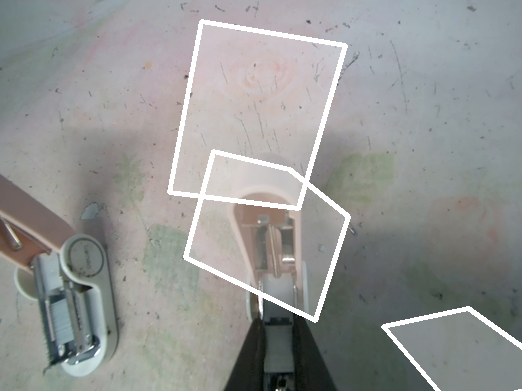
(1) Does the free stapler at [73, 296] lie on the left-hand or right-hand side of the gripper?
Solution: Left.
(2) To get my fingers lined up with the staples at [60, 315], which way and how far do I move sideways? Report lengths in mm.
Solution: 109 millimeters left.
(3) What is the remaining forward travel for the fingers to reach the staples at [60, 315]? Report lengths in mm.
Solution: 17 millimeters.
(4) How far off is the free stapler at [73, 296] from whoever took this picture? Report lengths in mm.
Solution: 115 millimeters.
